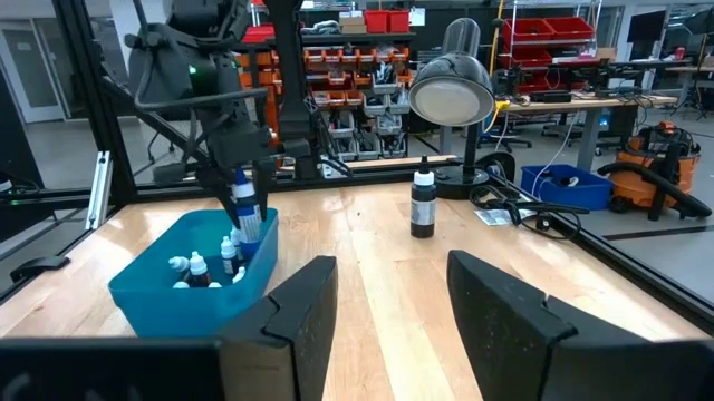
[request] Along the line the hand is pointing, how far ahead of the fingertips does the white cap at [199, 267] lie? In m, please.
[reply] 0.255
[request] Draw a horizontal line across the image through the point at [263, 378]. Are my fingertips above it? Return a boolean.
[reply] True
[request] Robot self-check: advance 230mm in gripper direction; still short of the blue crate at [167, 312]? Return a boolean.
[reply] False
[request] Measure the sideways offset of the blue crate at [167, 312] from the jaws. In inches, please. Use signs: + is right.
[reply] -7.2
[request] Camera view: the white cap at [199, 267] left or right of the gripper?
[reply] left
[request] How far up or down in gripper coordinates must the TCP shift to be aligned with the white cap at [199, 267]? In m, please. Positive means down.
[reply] 0.155
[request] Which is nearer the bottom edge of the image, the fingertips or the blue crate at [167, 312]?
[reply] The blue crate at [167, 312]
